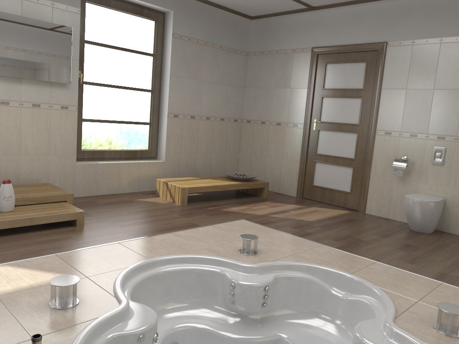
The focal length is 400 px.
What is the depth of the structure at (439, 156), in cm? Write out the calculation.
Edge pixels: (440, 147), (437, 165)
Real size ≈ 20.4 cm
Apparent size = √((440 - 437)² + (165 - 147)²) = 18 px
Distance = focal length × real size / apparent size = 400 × 20.4 / 18 = 453.3 cm
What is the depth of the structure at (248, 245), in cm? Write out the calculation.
Edge pixels: (248, 234), (248, 254)
Real size ≈ 17.0 cm
Apparent size = 254 - 234 = 20 px
Distance = focal length × real size / apparent size = 400 × 17.0 / 20 = 340.0 cm
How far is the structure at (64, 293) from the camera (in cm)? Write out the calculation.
Edge pixels: (64, 274), (64, 308)
Real size ≈ 18.5 cm
Apparent size = 308 - 274 = 34 px
Distance = focal length × real size / apparent size = 400 × 18.5 / 34 = 217.6 cm
